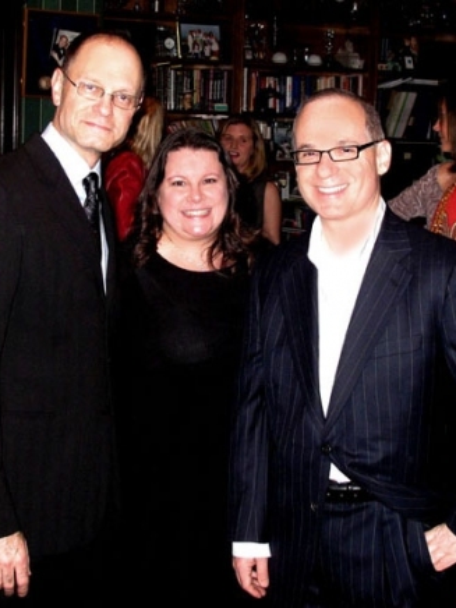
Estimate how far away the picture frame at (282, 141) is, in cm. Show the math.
Endpoints: (282, 121), (282, 161)
Real span: about 29.4 cm
Apparent span = 161 - 121 = 40 px
Focal length: about 790 px
Depth = focal length * real span / apparent span = 790 * 29.4 / 40 = 580.6 cm
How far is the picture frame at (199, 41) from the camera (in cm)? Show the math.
Endpoints: (178, 42), (220, 42)
Real span: about 29.3 cm
Apparent span = 220 - 178 = 42 px
Depth = focal length * real span / apparent span = 790 * 29.3 / 42 = 551.1 cm
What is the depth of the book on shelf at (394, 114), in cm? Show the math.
Endpoints: (402, 91), (388, 136)
Real span: about 35.7 cm
Apparent span = sqrt((402 - 388)^2 + (136 - 91)^2) = 47 px
Depth = focal length * real span / apparent span = 790 * 35.7 / 47 = 600.1 cm
